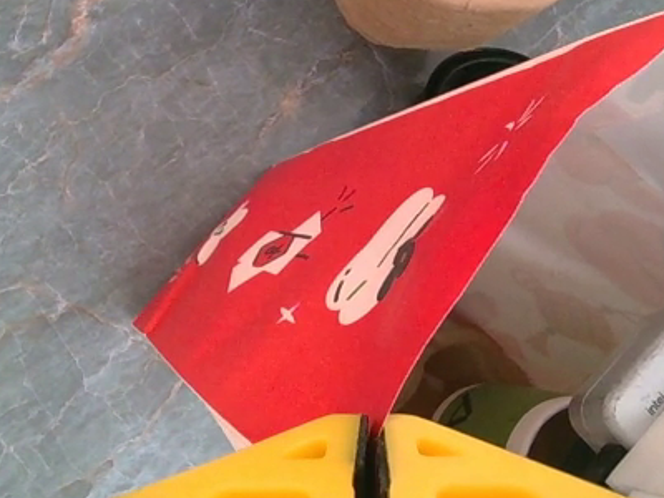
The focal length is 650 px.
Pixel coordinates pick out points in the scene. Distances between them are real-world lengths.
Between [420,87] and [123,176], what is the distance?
0.179 metres

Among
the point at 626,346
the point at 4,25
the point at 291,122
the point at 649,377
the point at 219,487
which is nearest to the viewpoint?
the point at 219,487

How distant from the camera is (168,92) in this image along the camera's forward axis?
337mm

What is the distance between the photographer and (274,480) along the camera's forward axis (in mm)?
72

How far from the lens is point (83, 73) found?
323 mm

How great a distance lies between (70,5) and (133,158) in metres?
0.081

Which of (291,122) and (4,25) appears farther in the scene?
(291,122)

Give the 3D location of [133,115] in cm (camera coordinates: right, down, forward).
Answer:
(-10.0, -6.8, 33.1)

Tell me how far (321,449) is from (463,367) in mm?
259

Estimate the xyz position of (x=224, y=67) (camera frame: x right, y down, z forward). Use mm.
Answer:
(-57, -97, 347)

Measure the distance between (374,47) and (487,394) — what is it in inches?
8.14

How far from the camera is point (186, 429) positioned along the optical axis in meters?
0.344

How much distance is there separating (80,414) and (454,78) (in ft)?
0.835

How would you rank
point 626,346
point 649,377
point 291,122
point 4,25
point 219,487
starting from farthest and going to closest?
point 291,122 → point 4,25 → point 626,346 → point 649,377 → point 219,487

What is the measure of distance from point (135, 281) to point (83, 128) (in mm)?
80

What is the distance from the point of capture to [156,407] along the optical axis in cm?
33.8

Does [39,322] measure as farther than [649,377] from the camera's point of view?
Yes

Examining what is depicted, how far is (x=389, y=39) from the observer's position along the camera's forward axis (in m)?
0.319

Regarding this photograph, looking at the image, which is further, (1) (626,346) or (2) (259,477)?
(1) (626,346)

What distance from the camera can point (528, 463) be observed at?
74 millimetres

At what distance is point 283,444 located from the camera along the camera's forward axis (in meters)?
0.081

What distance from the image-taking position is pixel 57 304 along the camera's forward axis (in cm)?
32.2

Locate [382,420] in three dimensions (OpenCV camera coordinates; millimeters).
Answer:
(7, 22, 86)
